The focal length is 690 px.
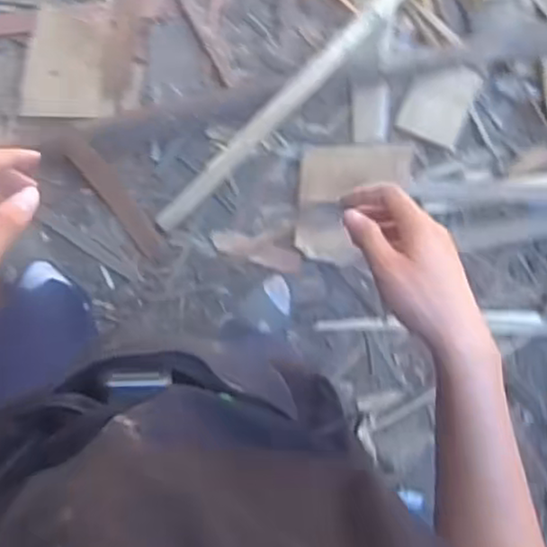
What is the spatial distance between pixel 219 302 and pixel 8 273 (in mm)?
447

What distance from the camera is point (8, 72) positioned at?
4.637 feet

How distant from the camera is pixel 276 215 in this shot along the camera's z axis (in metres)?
1.503

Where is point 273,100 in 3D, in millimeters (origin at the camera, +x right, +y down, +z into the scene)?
(-2, -357, 1395)

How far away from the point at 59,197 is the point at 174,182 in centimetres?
24.6

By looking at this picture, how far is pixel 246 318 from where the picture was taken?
154.4 cm

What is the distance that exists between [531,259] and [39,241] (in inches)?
43.45

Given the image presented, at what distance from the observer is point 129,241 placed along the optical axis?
1.494 metres

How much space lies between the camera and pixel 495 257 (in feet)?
5.300

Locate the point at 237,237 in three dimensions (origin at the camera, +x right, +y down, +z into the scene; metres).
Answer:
(-0.079, -0.083, 1.515)

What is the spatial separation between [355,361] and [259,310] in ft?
0.853

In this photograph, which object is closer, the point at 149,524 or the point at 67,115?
the point at 149,524

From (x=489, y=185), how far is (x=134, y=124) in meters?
0.793

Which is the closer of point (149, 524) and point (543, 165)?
point (149, 524)

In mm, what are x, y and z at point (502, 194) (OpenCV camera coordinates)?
(513, -180, 1553)

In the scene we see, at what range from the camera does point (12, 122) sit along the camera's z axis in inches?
55.79

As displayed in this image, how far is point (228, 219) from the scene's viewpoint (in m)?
1.507

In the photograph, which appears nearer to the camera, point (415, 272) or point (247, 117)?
point (415, 272)

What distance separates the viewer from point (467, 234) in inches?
61.88

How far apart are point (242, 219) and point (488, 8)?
691mm

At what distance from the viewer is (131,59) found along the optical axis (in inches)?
56.76

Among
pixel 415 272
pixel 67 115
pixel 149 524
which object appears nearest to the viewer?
pixel 149 524

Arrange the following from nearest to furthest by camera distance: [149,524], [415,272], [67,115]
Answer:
[149,524], [415,272], [67,115]
